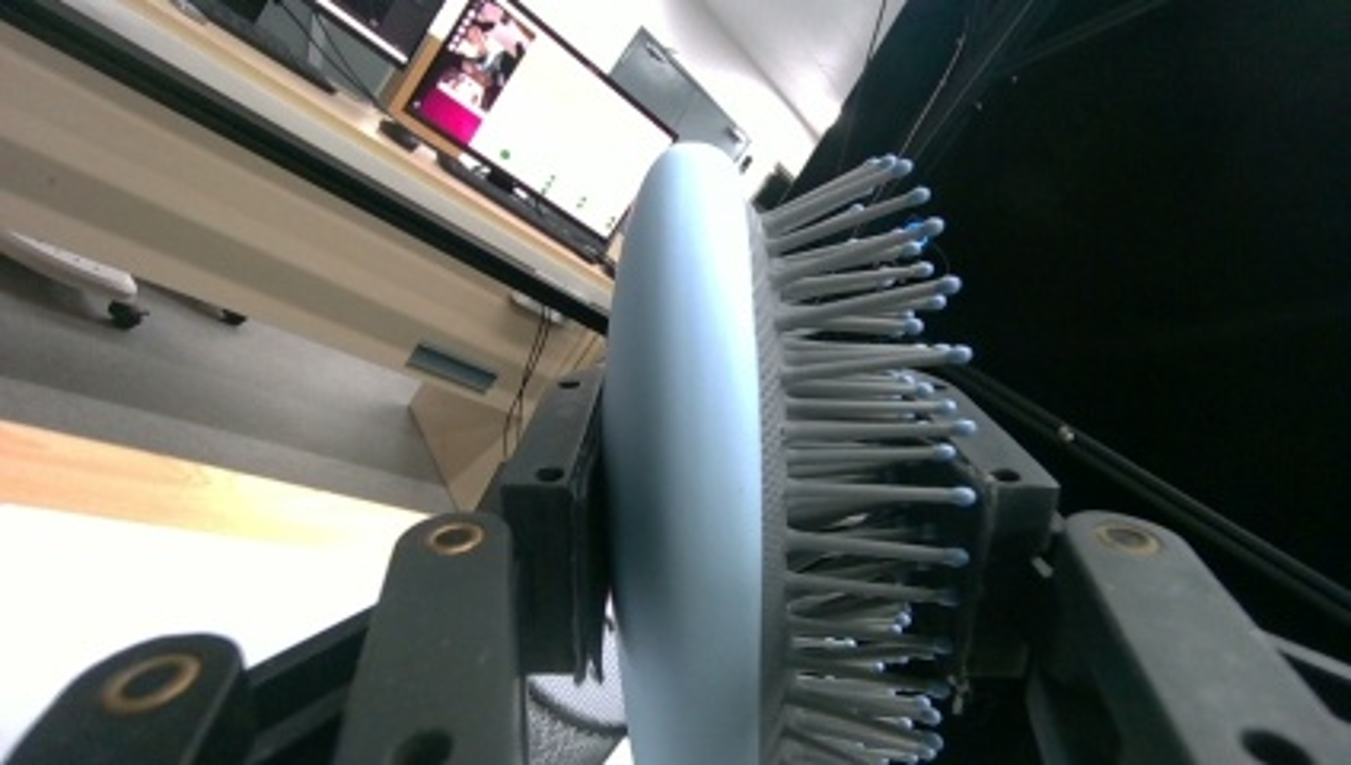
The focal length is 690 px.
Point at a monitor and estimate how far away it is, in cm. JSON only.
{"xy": [505, 100], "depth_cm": 166.3}
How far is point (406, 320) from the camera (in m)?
1.48
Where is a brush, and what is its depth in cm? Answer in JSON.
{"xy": [782, 422], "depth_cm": 8.7}
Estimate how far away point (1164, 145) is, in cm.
124.8
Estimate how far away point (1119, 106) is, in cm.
132.2
